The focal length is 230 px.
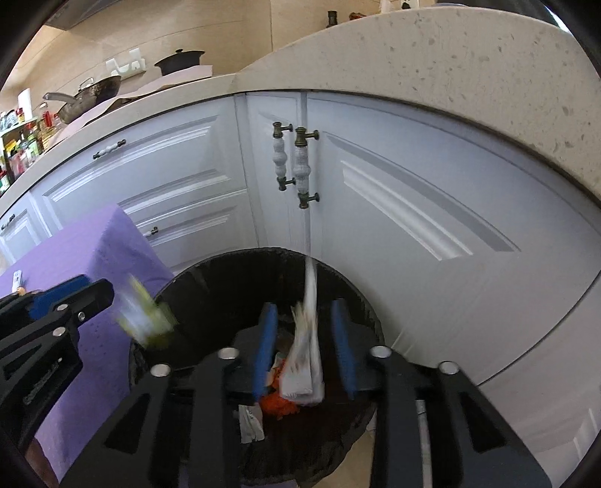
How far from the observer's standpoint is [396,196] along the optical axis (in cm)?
18.2

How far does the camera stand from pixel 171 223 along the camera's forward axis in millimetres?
677

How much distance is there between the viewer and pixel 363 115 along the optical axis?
0.575 feet

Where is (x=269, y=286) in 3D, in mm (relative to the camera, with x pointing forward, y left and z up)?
(320, 48, -48)

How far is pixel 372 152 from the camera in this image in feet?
0.617

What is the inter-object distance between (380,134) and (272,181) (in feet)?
1.268

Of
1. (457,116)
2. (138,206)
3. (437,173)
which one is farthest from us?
(138,206)

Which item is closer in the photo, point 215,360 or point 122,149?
point 215,360

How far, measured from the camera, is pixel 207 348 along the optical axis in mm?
284

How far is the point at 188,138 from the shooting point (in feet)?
1.773

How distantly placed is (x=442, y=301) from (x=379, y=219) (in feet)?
0.320

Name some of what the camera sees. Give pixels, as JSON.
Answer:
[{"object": "blurred white packet", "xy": [306, 360]}]

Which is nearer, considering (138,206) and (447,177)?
(447,177)

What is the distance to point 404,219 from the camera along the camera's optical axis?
7.10 inches

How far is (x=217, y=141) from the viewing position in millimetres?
585

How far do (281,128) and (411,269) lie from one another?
0.261 metres

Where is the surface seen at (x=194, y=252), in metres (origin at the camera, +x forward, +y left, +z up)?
(0.785, 0.403, 0.000)

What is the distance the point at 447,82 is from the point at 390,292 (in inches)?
7.96
